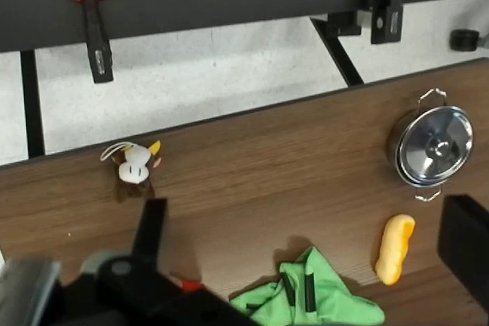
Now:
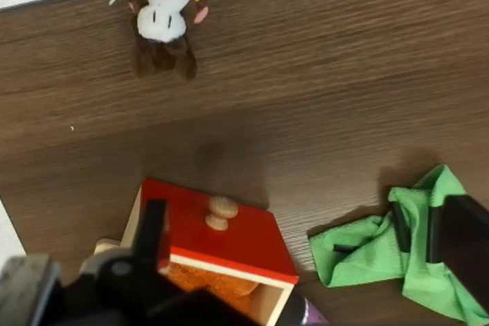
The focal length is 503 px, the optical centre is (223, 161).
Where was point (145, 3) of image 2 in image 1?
[124, 160]
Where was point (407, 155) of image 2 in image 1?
[289, 241]
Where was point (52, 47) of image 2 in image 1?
[59, 184]
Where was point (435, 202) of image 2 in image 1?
[308, 271]
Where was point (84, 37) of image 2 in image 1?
[81, 177]
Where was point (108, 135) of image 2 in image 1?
[93, 237]
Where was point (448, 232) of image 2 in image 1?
on the gripper
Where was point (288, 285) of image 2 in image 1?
out of view
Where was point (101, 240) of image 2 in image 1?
hidden
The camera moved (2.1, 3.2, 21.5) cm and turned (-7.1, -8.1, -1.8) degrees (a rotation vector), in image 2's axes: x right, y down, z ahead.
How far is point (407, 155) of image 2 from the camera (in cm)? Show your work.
Same point in image 1: (289, 241)
Lens distortion: small
With the camera's turn undone = (289, 241) rotated by (7.1, 8.1, 1.8) degrees = (360, 182)
Shift in x = 360 − 407 = -47 px
Pixels from centre = 360 − 223 = 137 px
Depth = (focal length × move right − pixels from centre × move ahead) ÷ shift = (503 × 2.1 − 137 × 21.5) ÷ (-47) = (1056.3 − 2945.5) ÷ (-47) = -1889.2 ÷ (-47) = 40.2 cm
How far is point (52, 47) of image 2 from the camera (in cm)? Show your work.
Same point in image 1: (59, 184)
Lens distortion: small
With the camera's turn undone = (59, 184) rotated by (7.1, 8.1, 1.8) degrees = (135, 118)
Shift in x = 135 − 52 = 83 px
Pixels from centre = 135 − 223 = -88 px
Depth = (focal length × move right − pixels from centre × move ahead) ÷ shift = (503 × 2.1 − (-88) × 21.5) ÷ 83 = (1056.3 − (-1892)) ÷ 83 = 2948.3 ÷ 83 = 35.5 cm
